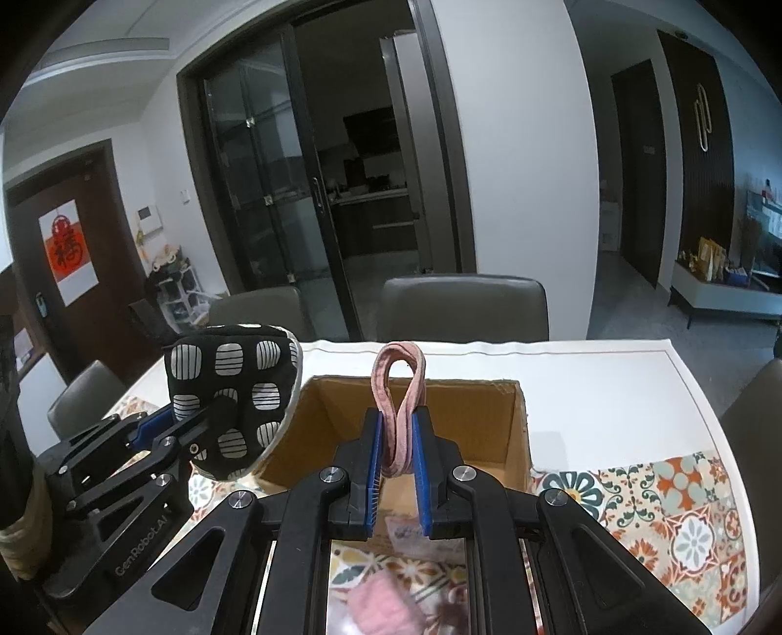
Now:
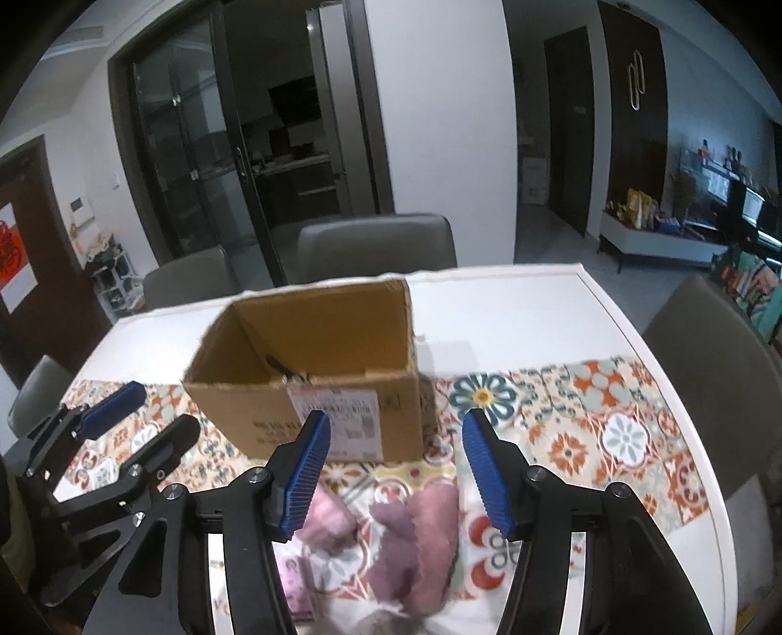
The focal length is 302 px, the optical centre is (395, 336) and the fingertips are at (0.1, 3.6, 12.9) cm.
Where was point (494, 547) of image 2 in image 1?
out of view
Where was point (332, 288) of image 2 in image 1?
[433, 382]
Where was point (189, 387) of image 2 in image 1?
[259, 479]
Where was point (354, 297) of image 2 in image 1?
[457, 393]
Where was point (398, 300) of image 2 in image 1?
[507, 403]
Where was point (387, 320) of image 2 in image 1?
[492, 421]
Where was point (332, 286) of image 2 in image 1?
[433, 379]
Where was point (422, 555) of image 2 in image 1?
out of view
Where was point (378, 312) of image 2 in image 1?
[482, 412]
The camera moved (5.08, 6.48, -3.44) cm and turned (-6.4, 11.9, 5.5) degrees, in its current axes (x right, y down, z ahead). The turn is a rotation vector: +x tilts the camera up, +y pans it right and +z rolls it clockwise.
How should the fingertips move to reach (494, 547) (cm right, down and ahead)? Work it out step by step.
Same point in image 1: out of view, so can't triangulate
Estimated depth ≈ 23.0 cm
Right of the camera ≈ 9.7 cm
Down from the camera ≈ 20.6 cm
Offset = (right, down, depth) - fingertips = (9.7, 20.6, 23.0) - (0.1, 3.6, 12.9) = (9.6, 17.0, 10.1) cm
Between the fingers? no
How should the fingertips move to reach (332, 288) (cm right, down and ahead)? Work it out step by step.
Same point in image 1: (433, 382)
Lens distortion: small
With the camera's turn undone = (433, 382) rotated by (6.4, -11.9, -5.5) degrees = (373, 347)
Shift in y = 347 - 288 = 59 px
Pixels from centre = 347 - 336 = 11 px
Depth = (focal length · move down - pixels from centre · move ahead) / shift = (302 · 6.48 - 11 · (-3.44)) / 59 = (1956.96 - (-37.84)) / 59 = 1994.8 / 59 = 33.8 cm
Right of the camera ≈ -7.2 cm
Down from the camera ≈ -5.5 cm
Offset = (right, down, depth) - fingertips = (-7.2, -5.5, 33.8) - (0.1, 3.6, 12.9) = (-7.3, -9.1, 20.9) cm
Between the fingers? no
